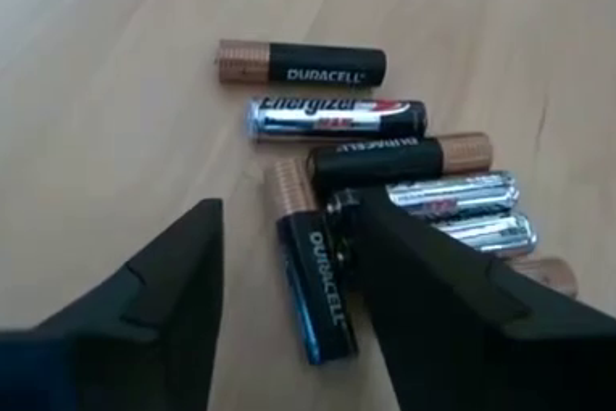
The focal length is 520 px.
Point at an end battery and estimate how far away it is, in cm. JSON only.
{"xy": [305, 244], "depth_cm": 10.9}
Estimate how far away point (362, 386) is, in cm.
10.8
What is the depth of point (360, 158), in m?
0.119
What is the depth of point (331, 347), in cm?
10.1
